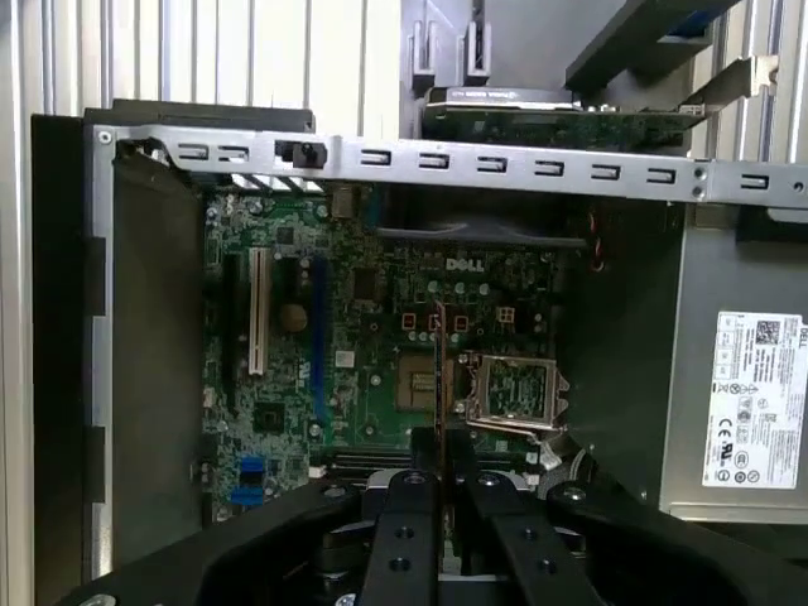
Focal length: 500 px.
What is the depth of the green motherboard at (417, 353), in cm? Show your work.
Real size ≈ 24.7 cm
Edge pixels: (205, 353), (552, 353)
Size in pixels = 552 - 205 = 347 px
Distance = focal length * real size / size in pixels = 500 * 24.7 / 347 = 35.6 cm
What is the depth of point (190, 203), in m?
0.323
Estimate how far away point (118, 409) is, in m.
0.238
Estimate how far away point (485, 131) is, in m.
0.310
